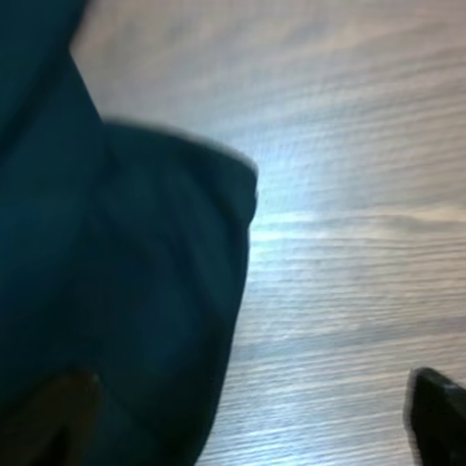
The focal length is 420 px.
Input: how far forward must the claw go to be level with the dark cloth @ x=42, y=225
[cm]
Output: ~12.5 cm
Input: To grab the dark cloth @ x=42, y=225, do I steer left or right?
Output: Left
